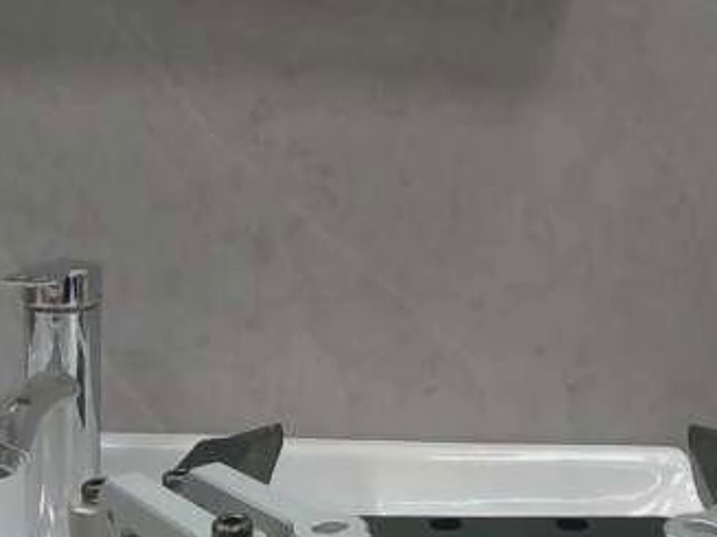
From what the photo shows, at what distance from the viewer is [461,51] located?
1.865 ft

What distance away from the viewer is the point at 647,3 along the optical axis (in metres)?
0.565

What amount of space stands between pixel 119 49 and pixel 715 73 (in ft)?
1.326

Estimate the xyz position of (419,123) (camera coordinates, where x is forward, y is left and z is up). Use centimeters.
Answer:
(57.3, -4.2, 9.8)

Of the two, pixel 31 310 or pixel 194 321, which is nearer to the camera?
pixel 31 310

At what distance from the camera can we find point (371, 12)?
566mm

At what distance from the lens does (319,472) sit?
56.9 cm

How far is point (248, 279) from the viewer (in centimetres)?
58.2

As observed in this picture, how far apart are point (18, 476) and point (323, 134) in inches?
11.53

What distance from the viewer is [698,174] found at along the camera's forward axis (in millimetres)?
576

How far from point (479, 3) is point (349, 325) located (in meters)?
0.235

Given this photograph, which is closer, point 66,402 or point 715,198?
point 66,402

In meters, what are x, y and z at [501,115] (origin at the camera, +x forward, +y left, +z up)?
(0.572, -0.098, 0.105)

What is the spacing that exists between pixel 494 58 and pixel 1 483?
1.386ft

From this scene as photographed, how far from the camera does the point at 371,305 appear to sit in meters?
0.583

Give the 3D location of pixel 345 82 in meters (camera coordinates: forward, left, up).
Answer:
(0.570, 0.008, 0.125)

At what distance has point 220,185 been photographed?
0.576m

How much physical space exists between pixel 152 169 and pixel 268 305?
0.386 feet

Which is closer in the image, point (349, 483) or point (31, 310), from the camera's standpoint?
point (31, 310)

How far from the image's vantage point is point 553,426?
591 mm

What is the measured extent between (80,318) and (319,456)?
0.178 meters
